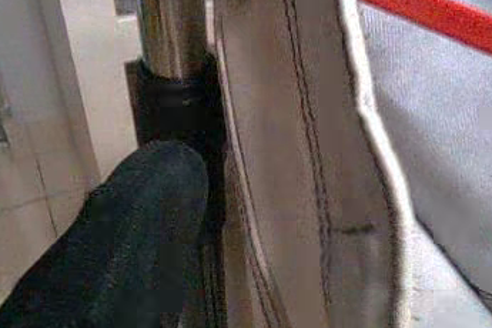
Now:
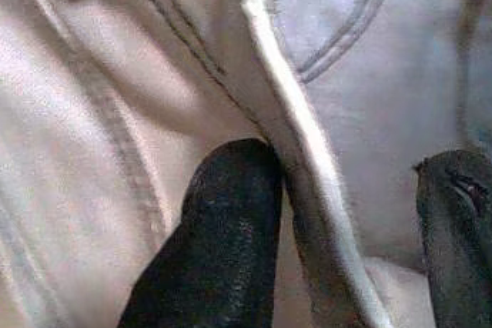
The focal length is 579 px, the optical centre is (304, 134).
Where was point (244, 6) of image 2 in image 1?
moved
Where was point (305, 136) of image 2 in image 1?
moved
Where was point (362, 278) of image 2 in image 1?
moved
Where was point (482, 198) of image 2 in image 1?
on the gripper
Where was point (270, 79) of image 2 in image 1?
moved
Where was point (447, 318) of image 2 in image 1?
on the gripper
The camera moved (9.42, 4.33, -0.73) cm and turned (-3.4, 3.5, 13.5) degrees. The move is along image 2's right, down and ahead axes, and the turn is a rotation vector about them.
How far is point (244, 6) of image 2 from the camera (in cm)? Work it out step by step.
In image 1: it moved, so can't triangulate
Depth by eye: about 8.1 cm
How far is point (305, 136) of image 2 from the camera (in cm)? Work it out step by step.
In image 1: it moved, so can't triangulate
Depth by eye: about 8.2 cm
